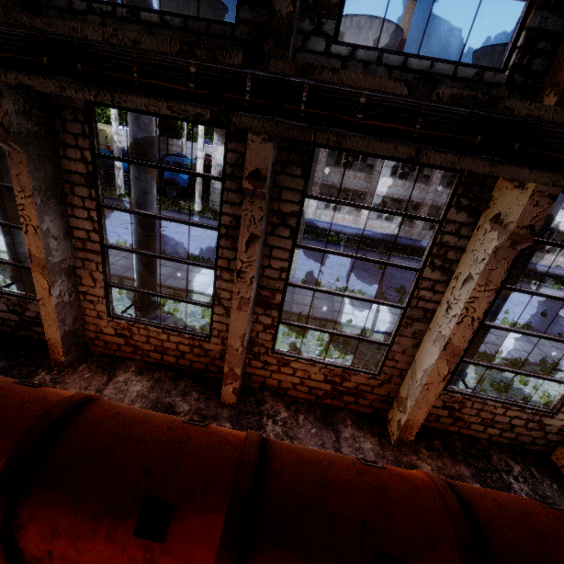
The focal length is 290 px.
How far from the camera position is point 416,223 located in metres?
24.6

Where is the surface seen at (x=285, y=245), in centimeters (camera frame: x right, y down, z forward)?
(7, -80, 645)

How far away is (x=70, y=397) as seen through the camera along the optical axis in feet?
15.8

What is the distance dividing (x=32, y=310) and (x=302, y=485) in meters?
8.46

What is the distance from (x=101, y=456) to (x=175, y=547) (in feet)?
5.01

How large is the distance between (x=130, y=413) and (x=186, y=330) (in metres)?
3.21

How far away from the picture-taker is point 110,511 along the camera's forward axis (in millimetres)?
3766

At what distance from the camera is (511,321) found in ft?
53.7

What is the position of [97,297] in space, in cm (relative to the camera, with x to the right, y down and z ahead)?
(-481, 39, 763)

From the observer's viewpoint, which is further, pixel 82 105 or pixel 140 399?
pixel 140 399

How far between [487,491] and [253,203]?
615cm

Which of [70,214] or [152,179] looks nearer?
[70,214]

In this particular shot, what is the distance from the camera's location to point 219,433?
4792mm

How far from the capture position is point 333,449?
280 inches

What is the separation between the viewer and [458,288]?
5.99 metres

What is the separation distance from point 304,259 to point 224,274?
505 inches

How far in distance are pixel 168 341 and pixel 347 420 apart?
5276 millimetres

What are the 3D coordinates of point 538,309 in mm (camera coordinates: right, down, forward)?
(16123, 1693, 18645)

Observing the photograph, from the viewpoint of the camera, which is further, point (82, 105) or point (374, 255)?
point (374, 255)

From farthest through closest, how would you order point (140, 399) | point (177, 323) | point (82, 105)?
point (177, 323), point (140, 399), point (82, 105)

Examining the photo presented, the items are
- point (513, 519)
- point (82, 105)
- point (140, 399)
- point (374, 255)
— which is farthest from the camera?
point (374, 255)

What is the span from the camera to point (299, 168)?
5744mm

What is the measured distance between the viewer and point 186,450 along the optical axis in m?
4.30
